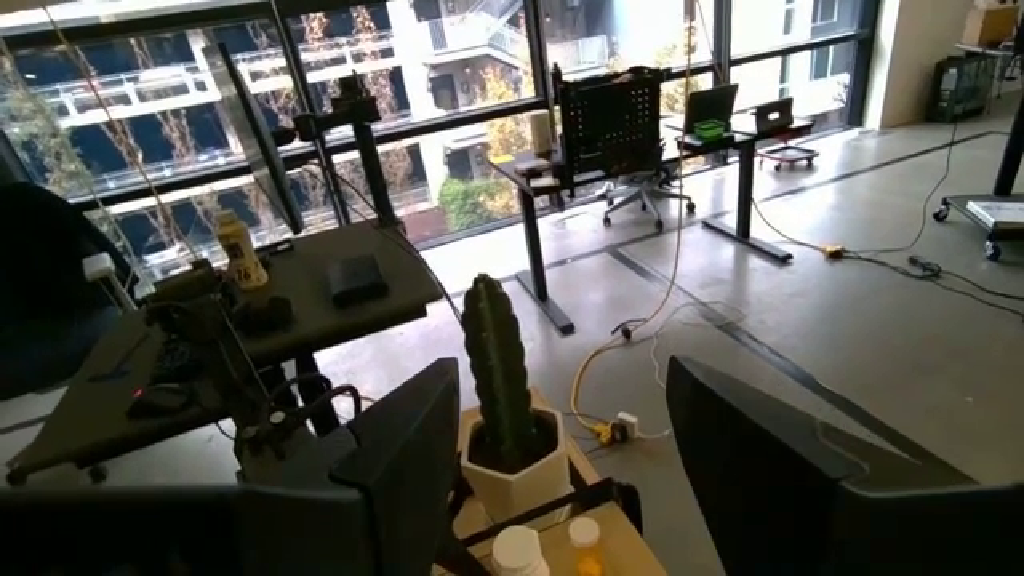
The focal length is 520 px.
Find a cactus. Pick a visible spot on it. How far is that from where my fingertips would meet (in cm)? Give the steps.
Where the fingertips would meet: at (572, 377), depth ≈ 10.9 cm
Cactus: at (496, 351), depth ≈ 59.6 cm
Ahead = object depth - fingertip depth = 59.6 - 10.9 = 48.7 cm
Right of the fingertips ≈ -4.0 cm
Down from the fingertips ≈ 5.2 cm
Total distance = √(ahead² + right² + down²) = √(48.7² + (-4.0)² + 5.2²) = 49.1 cm
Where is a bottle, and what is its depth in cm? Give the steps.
Location: (517, 554)
Edge pixels: (492, 551), (541, 551)
Size in the image = 541 - 492 = 49 px
Actual size ≈ 4.1 cm
Distance from the camera = focal length · actual size / size in the image = 520 · 4.1 / 49 = 43.5 cm
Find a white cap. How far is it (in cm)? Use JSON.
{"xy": [584, 528], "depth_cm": 45.4}
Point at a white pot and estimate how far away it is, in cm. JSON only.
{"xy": [509, 493], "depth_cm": 61.2}
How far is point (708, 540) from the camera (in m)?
1.565
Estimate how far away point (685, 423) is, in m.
0.096
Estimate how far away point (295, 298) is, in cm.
111.7
